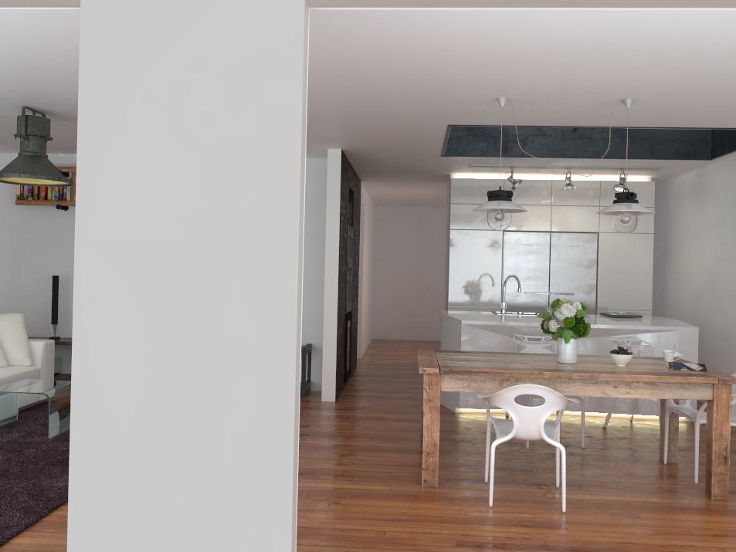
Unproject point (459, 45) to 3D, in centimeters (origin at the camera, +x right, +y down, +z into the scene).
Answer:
(48, -120, 356)

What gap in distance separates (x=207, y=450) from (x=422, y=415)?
283cm

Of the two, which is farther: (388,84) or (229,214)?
(388,84)

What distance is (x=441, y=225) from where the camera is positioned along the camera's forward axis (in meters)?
12.8

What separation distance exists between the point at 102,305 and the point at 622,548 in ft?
8.74

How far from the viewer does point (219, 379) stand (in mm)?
2368

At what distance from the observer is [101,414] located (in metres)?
2.40

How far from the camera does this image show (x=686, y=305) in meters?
7.71

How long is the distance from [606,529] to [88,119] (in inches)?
123

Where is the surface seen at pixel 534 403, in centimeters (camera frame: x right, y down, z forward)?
(143, 110, 591)

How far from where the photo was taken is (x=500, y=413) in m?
6.44

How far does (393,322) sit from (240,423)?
10572mm

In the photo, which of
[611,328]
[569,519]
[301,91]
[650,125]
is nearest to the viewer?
[301,91]

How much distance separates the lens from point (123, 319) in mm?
2390

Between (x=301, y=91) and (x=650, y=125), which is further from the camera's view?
(x=650, y=125)

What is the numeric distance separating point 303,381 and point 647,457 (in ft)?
11.0

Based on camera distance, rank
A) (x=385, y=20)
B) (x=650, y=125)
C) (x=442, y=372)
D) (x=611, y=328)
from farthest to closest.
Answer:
(x=611, y=328), (x=650, y=125), (x=442, y=372), (x=385, y=20)

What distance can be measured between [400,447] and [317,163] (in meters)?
3.43

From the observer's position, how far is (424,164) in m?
7.60

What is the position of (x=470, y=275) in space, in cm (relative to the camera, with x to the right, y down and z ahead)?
(123, -1, 821)

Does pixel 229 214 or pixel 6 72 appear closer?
pixel 229 214

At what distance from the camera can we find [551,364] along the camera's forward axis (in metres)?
4.46

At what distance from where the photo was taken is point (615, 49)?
3.56 metres
